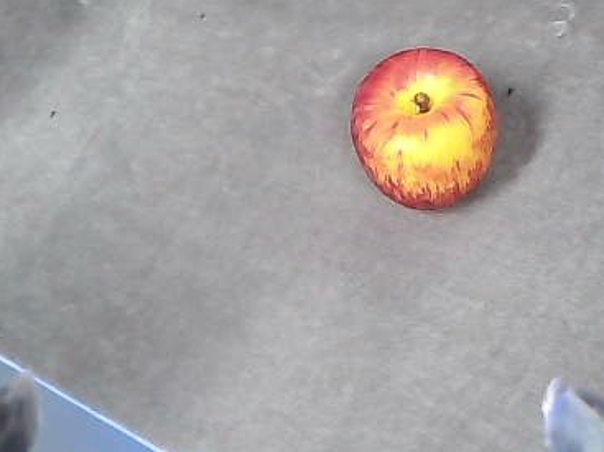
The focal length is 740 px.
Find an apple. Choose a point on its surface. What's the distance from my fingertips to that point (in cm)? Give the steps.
Where the fingertips would meet: pixel (297, 400), depth: about 13.4 cm
Apple: pixel (422, 112), depth: about 35.0 cm
Forward = object depth - fingertip depth = 35.0 - 13.4 = 21.6 cm
Right of the fingertips: about 5.9 cm
Down from the fingertips: about -9.4 cm
Total distance = sqrt(forward^2 + right^2 + down^2) = sqrt(21.6^2 + 5.9^2 + (-9.4)^2) = 24.3 cm
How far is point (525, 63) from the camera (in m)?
0.41
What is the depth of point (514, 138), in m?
0.39
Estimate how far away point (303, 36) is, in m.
0.47
